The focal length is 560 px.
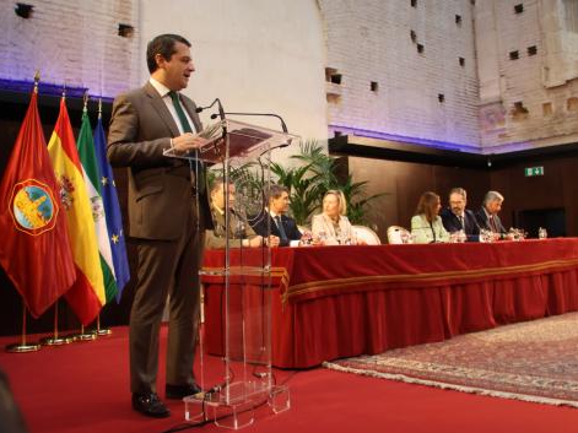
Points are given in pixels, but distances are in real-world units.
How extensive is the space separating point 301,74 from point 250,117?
1447 mm

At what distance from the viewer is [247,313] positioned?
2.47m

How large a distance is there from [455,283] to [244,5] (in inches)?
198

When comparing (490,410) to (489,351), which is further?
(489,351)

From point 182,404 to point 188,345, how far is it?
0.92ft

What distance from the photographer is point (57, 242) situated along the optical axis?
176 inches

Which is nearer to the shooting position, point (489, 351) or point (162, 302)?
point (162, 302)

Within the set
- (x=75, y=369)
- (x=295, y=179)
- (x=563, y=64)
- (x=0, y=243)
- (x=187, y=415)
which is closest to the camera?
(x=187, y=415)

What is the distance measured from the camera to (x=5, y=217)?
4.38m

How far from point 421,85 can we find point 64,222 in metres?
7.47

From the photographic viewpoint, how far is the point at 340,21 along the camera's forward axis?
8.90m

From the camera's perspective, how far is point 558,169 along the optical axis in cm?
965

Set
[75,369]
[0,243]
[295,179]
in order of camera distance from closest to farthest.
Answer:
[75,369] → [0,243] → [295,179]

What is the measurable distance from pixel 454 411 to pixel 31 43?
553 centimetres

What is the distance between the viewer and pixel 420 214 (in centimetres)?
592

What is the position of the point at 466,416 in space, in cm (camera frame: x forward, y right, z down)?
(236, 74, 83)

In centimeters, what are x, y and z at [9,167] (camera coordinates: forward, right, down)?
(454, -228, -40)

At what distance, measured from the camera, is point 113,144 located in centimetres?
242

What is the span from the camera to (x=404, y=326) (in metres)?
4.06

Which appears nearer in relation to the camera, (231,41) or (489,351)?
(489,351)

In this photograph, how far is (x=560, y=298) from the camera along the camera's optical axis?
5.69m

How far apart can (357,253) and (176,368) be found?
157 cm

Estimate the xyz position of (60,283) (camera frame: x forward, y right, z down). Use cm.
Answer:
(444, -181, 54)
